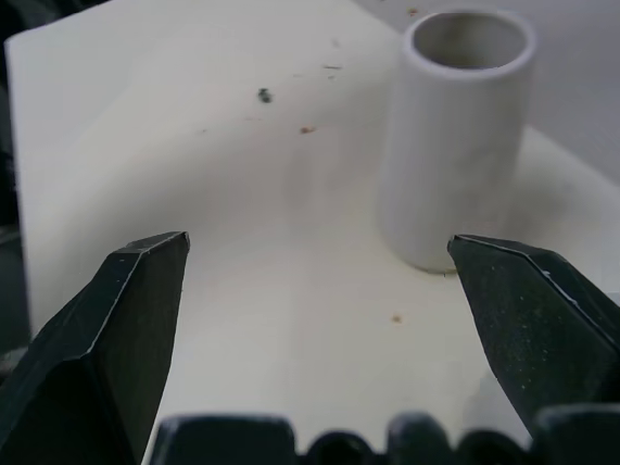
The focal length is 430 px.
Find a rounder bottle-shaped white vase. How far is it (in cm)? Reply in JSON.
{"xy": [460, 90], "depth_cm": 18.7}
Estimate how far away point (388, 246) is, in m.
0.30
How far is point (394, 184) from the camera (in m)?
0.25
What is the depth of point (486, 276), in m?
0.09
